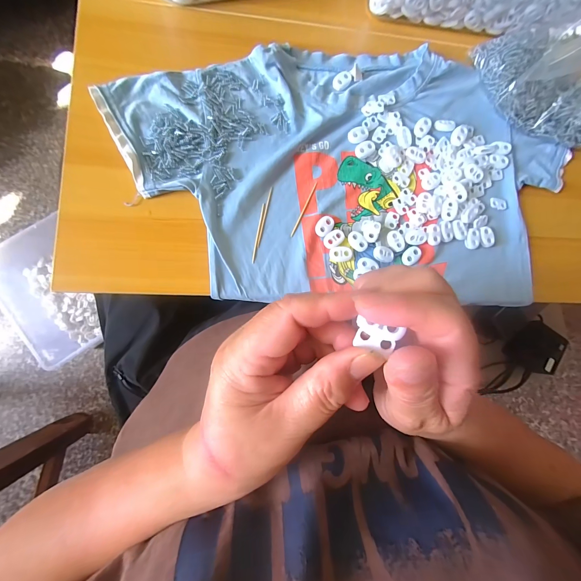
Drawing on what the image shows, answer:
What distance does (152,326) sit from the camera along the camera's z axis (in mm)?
304

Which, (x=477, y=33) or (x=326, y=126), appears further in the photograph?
(x=477, y=33)

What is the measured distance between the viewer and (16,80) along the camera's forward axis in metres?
0.796

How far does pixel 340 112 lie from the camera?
28.7 cm

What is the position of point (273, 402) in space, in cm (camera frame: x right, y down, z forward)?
(-0.8, 5.3, 13.1)

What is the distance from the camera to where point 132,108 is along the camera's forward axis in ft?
0.874

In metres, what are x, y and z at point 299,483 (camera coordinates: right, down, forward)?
(0.005, 0.110, 0.159)

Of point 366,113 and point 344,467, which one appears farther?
point 366,113

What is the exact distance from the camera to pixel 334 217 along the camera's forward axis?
28.0cm

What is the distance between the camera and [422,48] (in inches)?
12.07

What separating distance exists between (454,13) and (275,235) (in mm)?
320

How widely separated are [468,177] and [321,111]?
0.171 meters

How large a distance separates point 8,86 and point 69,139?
917mm

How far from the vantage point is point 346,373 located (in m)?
0.128

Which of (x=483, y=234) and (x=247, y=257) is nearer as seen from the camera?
(x=247, y=257)

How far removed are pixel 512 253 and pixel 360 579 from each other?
0.320 metres

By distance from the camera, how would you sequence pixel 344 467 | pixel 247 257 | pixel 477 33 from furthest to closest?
pixel 477 33
pixel 247 257
pixel 344 467

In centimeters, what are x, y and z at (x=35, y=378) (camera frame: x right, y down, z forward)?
(-66.2, 23.0, 72.5)

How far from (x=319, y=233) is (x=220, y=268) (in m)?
0.102

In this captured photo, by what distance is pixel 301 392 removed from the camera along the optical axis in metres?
0.130

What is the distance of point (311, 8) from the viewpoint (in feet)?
1.054

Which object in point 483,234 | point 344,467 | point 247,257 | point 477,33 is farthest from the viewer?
point 477,33

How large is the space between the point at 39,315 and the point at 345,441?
2.710ft
